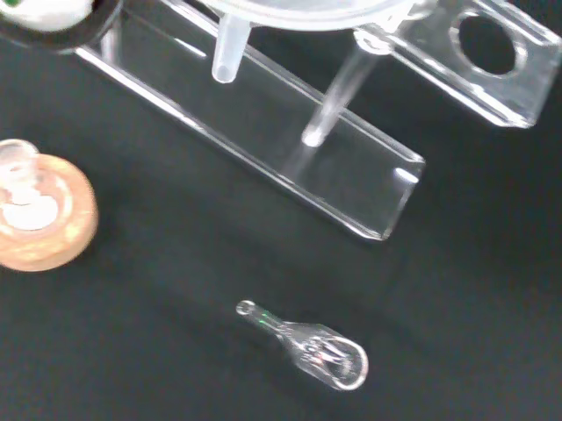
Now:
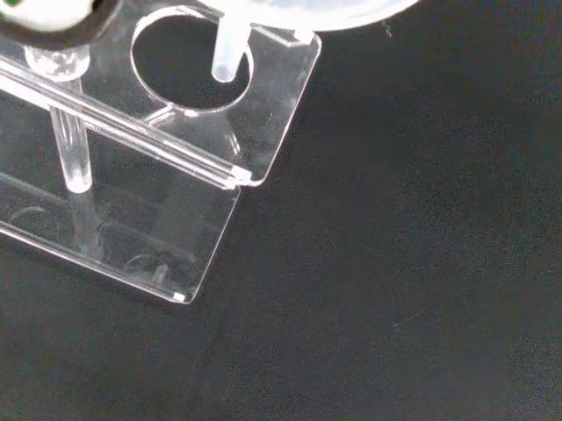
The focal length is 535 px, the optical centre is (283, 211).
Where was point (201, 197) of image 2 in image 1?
[392, 164]
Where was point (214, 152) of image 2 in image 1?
[498, 102]
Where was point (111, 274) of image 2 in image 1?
[326, 209]
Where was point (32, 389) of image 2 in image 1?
[271, 278]
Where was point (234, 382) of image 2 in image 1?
[409, 306]
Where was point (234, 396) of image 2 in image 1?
[410, 316]
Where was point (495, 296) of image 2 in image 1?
out of view
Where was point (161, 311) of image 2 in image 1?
[360, 243]
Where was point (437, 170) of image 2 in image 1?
out of view
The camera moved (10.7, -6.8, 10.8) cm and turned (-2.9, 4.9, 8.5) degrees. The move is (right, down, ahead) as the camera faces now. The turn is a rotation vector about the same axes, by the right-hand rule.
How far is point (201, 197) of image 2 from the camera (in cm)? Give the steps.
Same point in image 1: (392, 164)
Lens distortion: small
With the camera's turn undone = (392, 164) rotated by (2.9, -4.9, -8.5) degrees = (336, 125)
Parallax in x = 336 - 201 = 135 px
Pixels from centre = 336 - 283 = 53 px
Depth = (focal length × move right - pixels from centre × move ahead) / parallax = (535 × 10.7 - 53 × 10.8) / 135 = (5724.5 - 572.4) / 135 = 5152.1 / 135 = 38.2 cm
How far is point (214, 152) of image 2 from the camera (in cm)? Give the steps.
Same point in image 1: (498, 102)
Lens distortion: small
With the camera's turn undone = (498, 102) rotated by (2.9, -4.9, -8.5) degrees = (429, 50)
Parallax in x = 429 - 214 = 215 px
Pixels from centre = 429 - 283 = 146 px
Depth = (focal length × move right - pixels from centre × move ahead) / parallax = (535 × 10.7 - 146 × 10.8) / 215 = (5724.5 - 1576.8) / 215 = 4147.7 / 215 = 19.3 cm
